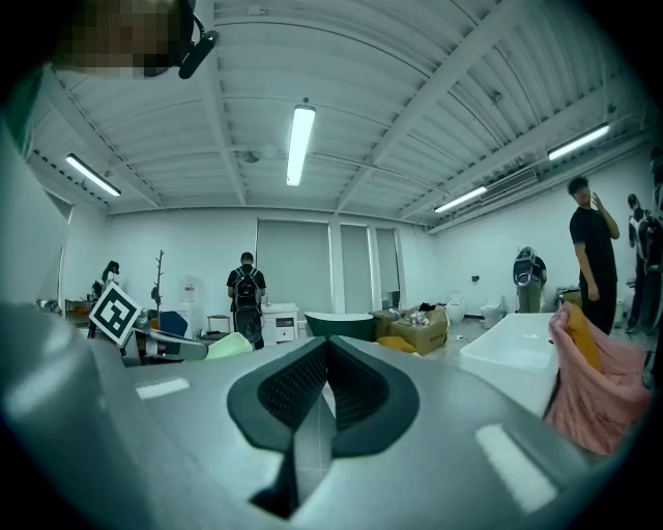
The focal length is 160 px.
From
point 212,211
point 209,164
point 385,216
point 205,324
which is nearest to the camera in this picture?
point 209,164

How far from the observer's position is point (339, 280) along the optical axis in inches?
121.70

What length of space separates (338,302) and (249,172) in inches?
107.44

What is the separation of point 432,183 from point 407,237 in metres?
1.56

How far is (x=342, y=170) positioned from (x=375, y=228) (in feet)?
5.76

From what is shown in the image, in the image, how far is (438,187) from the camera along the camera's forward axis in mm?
2430

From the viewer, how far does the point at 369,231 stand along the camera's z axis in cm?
352.0

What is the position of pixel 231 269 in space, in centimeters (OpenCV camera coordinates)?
(-172.8, 15.1, 252.6)

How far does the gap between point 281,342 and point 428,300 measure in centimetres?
354.9

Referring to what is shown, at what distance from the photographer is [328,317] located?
2642 mm

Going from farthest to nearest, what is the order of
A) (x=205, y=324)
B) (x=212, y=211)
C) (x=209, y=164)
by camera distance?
(x=212, y=211) > (x=205, y=324) > (x=209, y=164)

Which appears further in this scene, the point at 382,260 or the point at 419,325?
the point at 382,260

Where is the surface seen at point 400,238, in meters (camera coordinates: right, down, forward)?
(1.759, -0.556, 3.632)

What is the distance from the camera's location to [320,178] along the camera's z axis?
2.35 meters

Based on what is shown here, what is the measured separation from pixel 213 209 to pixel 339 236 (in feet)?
8.53

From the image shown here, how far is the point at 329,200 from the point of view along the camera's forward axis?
9.955 ft

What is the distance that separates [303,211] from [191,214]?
2.28 meters

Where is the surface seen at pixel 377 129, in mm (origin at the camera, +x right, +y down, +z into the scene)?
(563, -1517, 1452)

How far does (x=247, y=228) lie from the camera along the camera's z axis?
2.73 meters

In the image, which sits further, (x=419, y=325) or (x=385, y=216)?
(x=385, y=216)

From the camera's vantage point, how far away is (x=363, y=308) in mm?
3211

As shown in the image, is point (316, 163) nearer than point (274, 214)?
Yes

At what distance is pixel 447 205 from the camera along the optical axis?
2517mm
